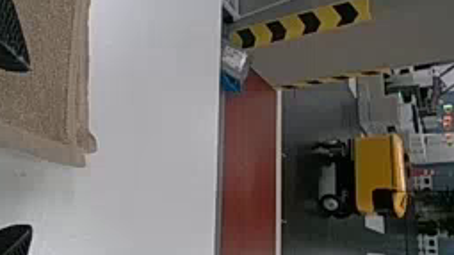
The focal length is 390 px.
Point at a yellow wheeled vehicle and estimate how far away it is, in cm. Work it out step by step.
Position in the image: (364, 170)
Edge pixels: (359, 137), (366, 213)
Size in the image = √((366 - 359)² + (213 - 137)²) = 76 px
Actual size ≈ 75.3 cm
Depth = focal length × actual size / size in the image = 390 × 75.3 / 76 = 386.4 cm
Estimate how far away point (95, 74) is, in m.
0.340
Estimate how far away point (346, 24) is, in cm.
204.6
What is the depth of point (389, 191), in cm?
352.0
